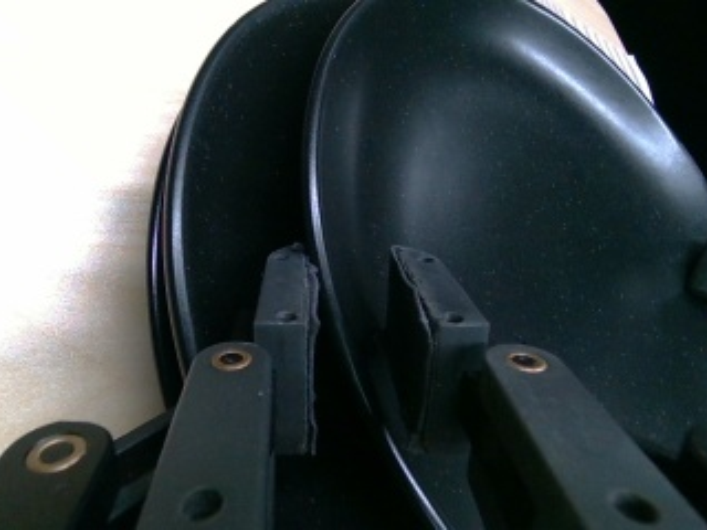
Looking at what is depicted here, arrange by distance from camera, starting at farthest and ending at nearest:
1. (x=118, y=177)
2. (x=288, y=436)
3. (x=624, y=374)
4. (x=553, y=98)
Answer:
(x=553, y=98) > (x=624, y=374) > (x=118, y=177) > (x=288, y=436)

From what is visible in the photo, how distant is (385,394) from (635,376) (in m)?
0.131

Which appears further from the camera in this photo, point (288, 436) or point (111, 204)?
point (111, 204)

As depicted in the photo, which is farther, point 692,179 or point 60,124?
point 692,179

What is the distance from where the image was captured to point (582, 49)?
0.222 metres

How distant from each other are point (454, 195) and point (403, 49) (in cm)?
5.6

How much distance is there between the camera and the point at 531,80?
21.6cm

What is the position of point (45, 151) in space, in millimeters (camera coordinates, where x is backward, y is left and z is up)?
(-110, 75, 28)

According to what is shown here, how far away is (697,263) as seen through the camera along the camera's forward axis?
8.38 inches

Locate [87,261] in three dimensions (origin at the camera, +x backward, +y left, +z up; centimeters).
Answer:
(-10.8, 6.3, 0.1)

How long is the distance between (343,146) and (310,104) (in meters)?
0.021

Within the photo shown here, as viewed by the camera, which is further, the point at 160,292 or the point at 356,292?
the point at 356,292

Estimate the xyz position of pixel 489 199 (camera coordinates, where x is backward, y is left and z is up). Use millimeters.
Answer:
(-189, -51, 25)

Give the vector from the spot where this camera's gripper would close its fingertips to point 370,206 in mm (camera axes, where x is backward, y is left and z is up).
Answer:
(-31, -5, 25)

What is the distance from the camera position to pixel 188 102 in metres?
0.097

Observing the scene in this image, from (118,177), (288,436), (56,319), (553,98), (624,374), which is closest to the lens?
(288,436)

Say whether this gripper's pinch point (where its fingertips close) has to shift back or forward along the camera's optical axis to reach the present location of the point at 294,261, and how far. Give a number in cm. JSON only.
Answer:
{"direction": "back", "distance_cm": 1.9}

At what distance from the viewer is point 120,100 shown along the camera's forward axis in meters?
0.129

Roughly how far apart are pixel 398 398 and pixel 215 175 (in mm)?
57

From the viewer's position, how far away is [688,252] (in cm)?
21.8

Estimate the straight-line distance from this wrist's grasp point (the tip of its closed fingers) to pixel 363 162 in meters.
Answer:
0.053

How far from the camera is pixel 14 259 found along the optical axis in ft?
0.321

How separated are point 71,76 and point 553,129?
189 mm

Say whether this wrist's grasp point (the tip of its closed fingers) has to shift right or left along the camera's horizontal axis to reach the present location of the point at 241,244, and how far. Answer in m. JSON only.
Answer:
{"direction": "left", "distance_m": 0.023}

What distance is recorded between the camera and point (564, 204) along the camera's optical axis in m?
0.209

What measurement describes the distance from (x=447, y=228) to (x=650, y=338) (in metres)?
0.094

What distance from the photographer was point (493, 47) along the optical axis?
0.675ft
